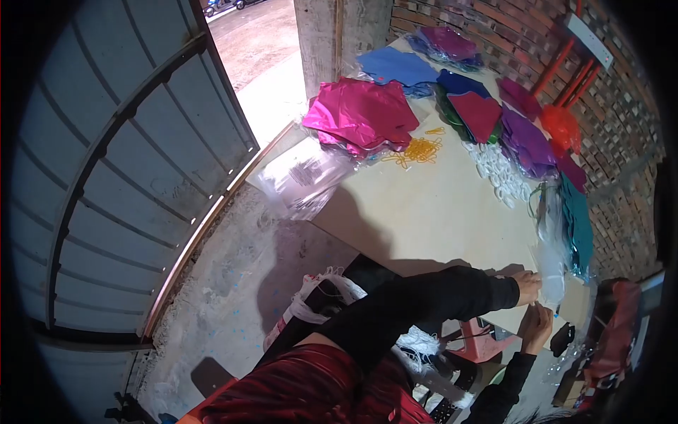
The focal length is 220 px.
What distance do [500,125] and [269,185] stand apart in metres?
0.636

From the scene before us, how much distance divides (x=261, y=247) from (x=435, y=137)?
3.607ft

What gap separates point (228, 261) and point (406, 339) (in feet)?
3.696

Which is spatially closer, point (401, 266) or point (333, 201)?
point (401, 266)

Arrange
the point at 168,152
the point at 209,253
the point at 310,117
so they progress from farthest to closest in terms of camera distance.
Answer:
1. the point at 209,253
2. the point at 168,152
3. the point at 310,117

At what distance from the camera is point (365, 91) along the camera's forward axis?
51.0cm

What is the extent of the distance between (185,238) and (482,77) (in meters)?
1.858

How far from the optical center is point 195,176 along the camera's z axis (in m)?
1.046

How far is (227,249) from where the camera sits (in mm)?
1217

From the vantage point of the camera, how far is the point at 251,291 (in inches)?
44.18

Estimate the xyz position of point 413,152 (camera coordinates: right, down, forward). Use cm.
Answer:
(15.7, -13.2, 45.9)

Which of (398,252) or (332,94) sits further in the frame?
(332,94)

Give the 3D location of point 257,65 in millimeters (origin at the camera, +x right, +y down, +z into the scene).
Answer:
(-1339, -2247, 2606)

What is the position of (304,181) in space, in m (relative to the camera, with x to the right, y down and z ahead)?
(-0.079, -0.058, 0.424)

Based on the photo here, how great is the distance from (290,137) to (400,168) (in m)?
0.257

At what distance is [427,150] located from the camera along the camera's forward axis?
464 mm

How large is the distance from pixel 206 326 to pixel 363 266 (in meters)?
1.203

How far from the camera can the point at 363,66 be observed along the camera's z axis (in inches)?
21.80

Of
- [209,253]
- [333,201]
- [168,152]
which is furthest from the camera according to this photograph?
[209,253]

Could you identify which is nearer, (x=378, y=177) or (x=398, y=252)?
(x=398, y=252)

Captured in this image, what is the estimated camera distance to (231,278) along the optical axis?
1.150 meters

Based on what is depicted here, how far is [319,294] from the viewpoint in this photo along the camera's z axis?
1.629ft

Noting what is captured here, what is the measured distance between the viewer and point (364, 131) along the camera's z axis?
438 mm
